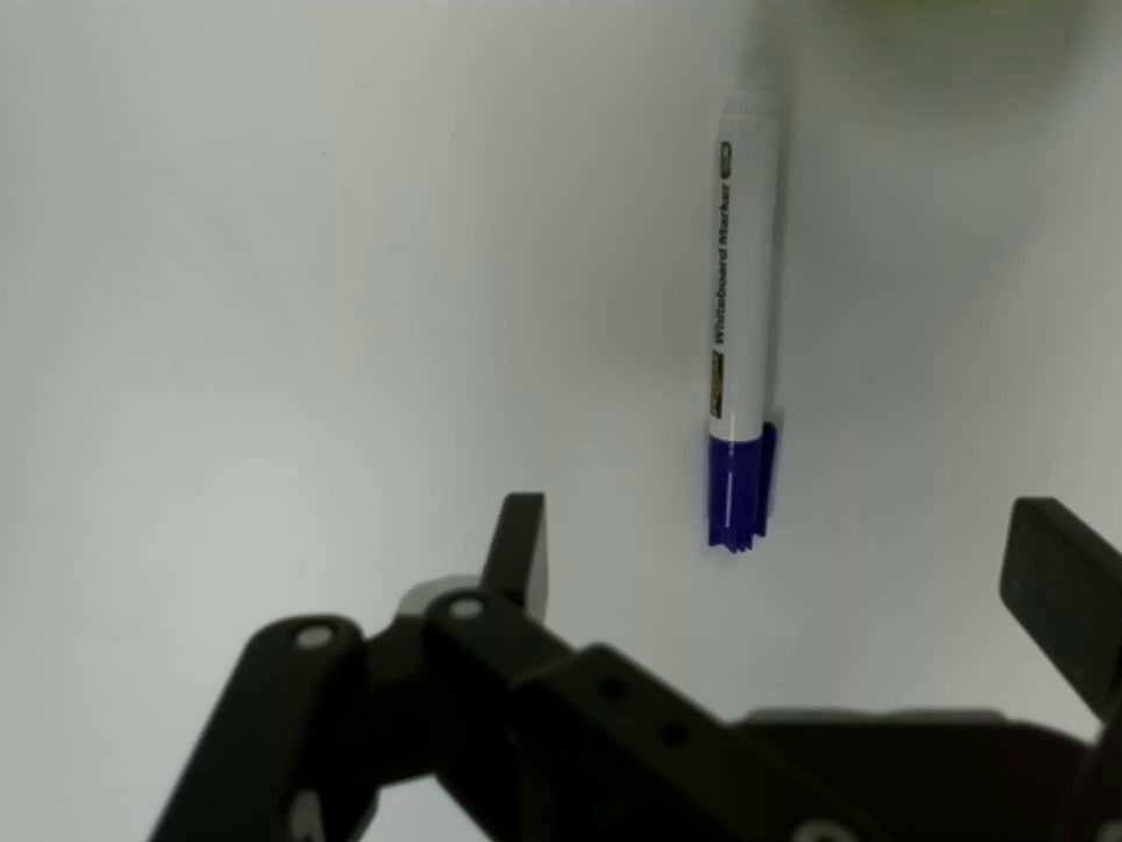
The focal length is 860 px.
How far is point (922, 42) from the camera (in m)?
0.22
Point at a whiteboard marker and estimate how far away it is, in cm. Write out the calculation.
Position in the image: (742, 270)
Opposite edges: (740, 551), (748, 55)
Span in pixels = √((748 - 740)² + (551 - 55)²) = 496 px
True span ≈ 14.0 cm
Distance = focal length × true span / span in pixels = 860 × 14.0 / 496 = 24.3 cm
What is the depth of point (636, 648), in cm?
29.4
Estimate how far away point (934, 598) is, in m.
0.29
